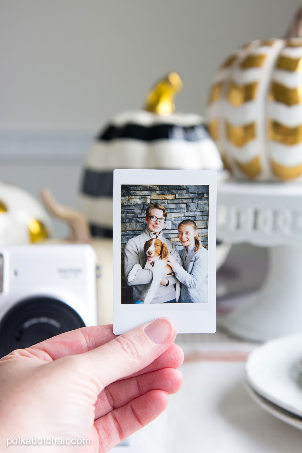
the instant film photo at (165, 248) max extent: 3 inches
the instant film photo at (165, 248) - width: 2 inches
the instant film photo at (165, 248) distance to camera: 13 inches
